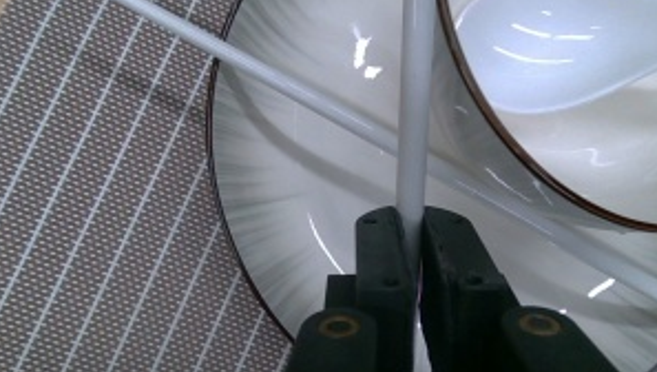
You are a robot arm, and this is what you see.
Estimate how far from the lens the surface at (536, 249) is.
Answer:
The z-distance from the camera to the surface at (536, 249) is 0.168 metres.
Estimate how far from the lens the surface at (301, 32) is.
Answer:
The z-distance from the camera to the surface at (301, 32) is 0.161 metres.
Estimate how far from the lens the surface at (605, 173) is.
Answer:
The z-distance from the camera to the surface at (605, 173) is 0.153 metres.
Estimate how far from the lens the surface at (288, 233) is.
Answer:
The z-distance from the camera to the surface at (288, 233) is 0.155 metres.
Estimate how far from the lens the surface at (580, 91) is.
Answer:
The z-distance from the camera to the surface at (580, 91) is 0.141 metres.
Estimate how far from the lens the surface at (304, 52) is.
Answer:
The z-distance from the camera to the surface at (304, 52) is 0.163 metres.
